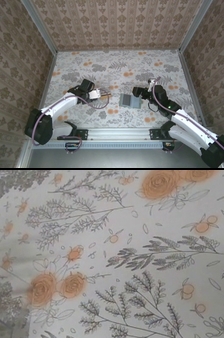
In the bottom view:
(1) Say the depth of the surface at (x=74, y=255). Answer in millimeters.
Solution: Its depth is about 356 mm.
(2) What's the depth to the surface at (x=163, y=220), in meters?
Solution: 0.323 m.
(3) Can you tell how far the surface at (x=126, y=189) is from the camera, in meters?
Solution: About 0.367 m from the camera.
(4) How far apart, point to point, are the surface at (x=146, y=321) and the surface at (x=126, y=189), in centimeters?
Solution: Straight line: 15.6 cm.
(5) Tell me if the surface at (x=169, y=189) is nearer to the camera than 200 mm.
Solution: no
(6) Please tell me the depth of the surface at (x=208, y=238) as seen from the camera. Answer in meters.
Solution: Close to 0.291 m.
